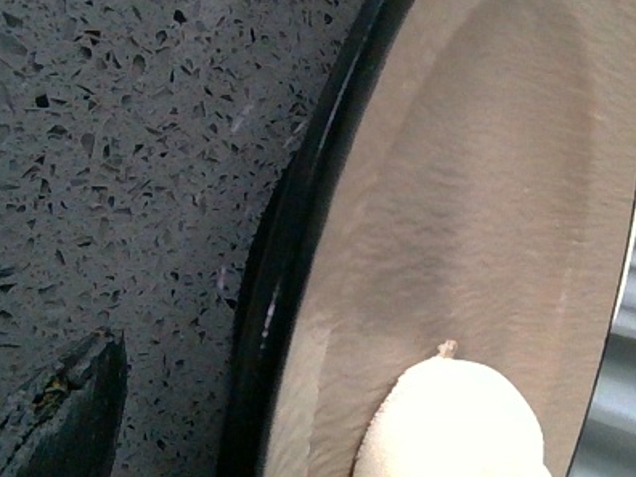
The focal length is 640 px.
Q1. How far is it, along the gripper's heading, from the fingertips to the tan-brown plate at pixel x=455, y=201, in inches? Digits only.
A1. 2.7

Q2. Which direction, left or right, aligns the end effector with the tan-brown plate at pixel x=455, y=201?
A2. right

